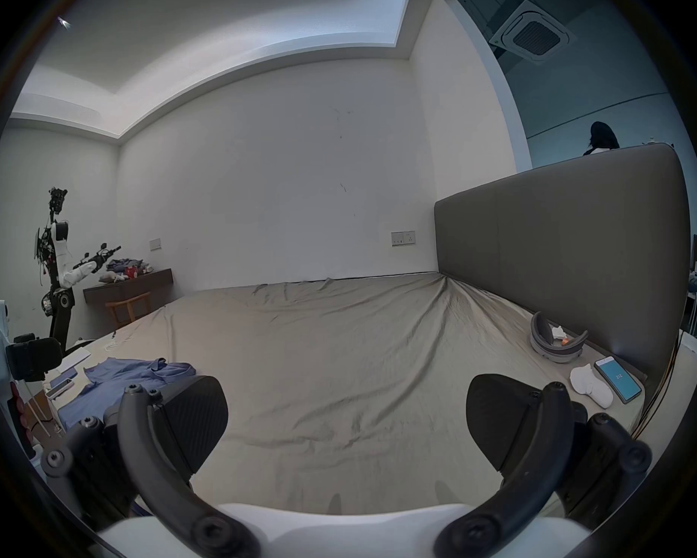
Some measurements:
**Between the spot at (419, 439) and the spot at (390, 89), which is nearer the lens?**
spot at (419, 439)

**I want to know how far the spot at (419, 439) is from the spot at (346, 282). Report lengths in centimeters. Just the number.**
116.0

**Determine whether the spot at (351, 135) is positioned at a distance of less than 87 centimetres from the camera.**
nope

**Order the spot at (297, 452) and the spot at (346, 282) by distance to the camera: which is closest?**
spot at (297, 452)

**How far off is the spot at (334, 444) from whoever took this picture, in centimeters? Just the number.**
27.7

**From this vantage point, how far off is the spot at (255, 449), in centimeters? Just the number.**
25.8

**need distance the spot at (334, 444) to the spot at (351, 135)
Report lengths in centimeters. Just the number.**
165.1

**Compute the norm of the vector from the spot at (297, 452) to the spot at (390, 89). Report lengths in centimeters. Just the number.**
202.4

